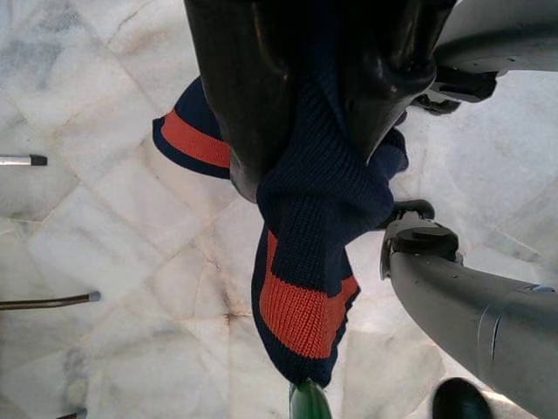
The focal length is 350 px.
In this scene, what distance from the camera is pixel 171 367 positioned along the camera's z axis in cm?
94.8

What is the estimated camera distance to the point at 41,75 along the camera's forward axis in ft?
2.601

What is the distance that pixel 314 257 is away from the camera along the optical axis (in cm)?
6.7

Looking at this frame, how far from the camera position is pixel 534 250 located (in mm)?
754

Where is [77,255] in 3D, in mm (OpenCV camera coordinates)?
(-521, 98, 891)

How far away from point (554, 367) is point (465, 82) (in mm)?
291

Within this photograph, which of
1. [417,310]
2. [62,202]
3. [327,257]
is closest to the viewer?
[327,257]

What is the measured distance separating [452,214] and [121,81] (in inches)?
31.44

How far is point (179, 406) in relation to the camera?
38.60 inches

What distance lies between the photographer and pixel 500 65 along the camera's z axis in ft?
1.031

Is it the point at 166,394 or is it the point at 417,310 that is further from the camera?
the point at 166,394

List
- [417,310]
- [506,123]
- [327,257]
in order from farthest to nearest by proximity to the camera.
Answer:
[506,123] → [417,310] → [327,257]

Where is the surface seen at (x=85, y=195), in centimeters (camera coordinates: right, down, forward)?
(-47.7, -5.3, 85.0)

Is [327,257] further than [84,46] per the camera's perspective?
No

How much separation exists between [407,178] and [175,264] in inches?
23.17

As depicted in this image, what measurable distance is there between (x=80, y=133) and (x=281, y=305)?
0.907 meters

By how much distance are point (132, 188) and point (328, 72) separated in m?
0.856

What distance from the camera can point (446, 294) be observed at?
30.9cm

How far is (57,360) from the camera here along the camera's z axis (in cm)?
97.7

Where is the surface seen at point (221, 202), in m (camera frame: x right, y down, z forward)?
(-0.134, -0.036, 0.815)

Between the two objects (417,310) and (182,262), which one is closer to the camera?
(417,310)

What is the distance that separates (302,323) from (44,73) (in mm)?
971

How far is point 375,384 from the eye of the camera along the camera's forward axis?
88.4 centimetres
